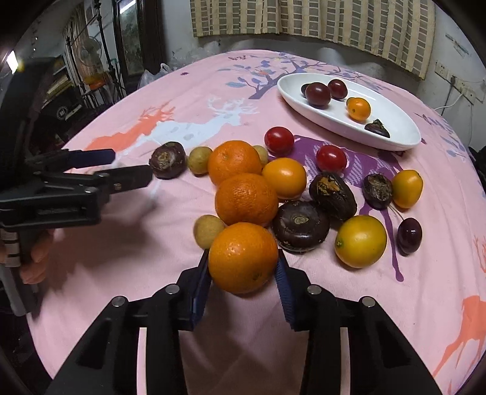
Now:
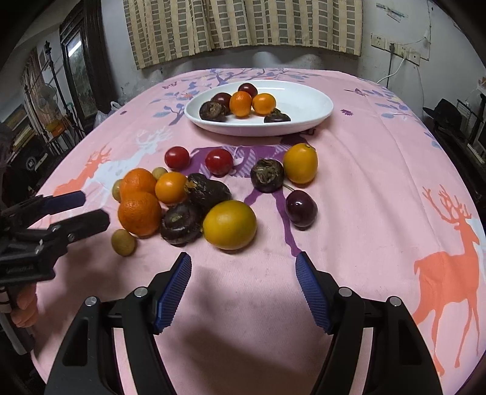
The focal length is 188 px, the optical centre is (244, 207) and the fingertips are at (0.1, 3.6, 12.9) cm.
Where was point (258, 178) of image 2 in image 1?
[375, 192]
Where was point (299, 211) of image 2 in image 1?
[411, 239]
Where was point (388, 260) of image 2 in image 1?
[451, 294]
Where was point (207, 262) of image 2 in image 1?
[328, 276]
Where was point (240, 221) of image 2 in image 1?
[382, 242]
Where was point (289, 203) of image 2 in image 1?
[404, 228]
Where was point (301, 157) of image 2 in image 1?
[414, 185]
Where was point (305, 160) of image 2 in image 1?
[417, 188]
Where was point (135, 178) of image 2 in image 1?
[241, 153]
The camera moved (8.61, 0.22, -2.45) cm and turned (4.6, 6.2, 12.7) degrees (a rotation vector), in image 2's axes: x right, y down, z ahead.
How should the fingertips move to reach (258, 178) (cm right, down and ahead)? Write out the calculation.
Same point in image 1: (375, 192)
Lens distortion: too large to triangulate
Depth by eye ≈ 18.0 cm
Right of the camera = (x − centre x) × depth / focal length = (258 − 244) × 18.0 / 188 = 1.3 cm
Down from the camera = (y − centre y) × depth / focal length = (178 − 207) × 18.0 / 188 = -2.8 cm
From the fingertips = (right, down, depth) − fingertips = (1.3, -2.8, 18.0) − (0.1, 3.6, 12.9) = (1.2, -6.4, 5.1) cm
Between the fingers? no
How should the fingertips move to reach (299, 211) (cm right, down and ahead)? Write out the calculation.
Same point in image 1: (411, 239)
Lens distortion: too large to triangulate
Depth by eye ≈ 14.2 cm
Right of the camera = (x − centre x) × depth / focal length = (299 − 244) × 14.2 / 188 = 4.2 cm
Down from the camera = (y − centre y) × depth / focal length = (211 − 207) × 14.2 / 188 = 0.3 cm
From the fingertips = (right, down, depth) − fingertips = (4.2, 0.3, 14.2) − (0.1, 3.6, 12.9) = (4.1, -3.3, 1.3) cm
Between the fingers? no
